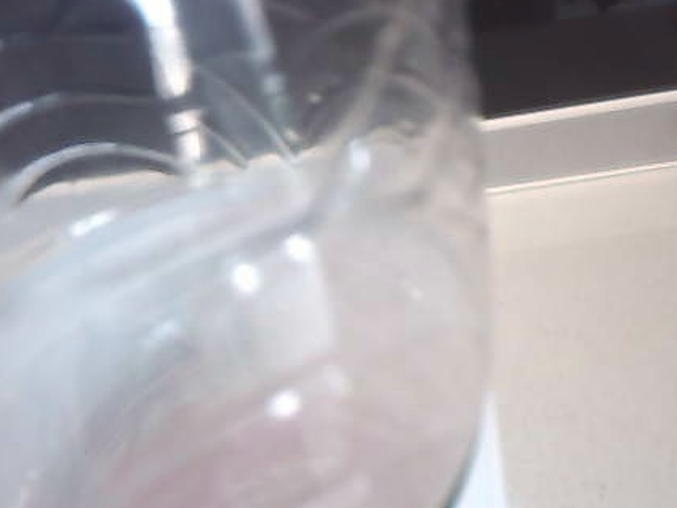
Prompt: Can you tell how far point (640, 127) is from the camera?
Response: 55.5 centimeters

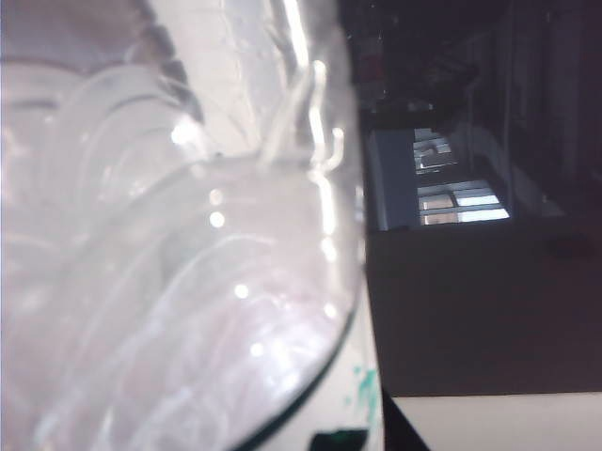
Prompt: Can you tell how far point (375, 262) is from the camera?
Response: 62.0 centimeters

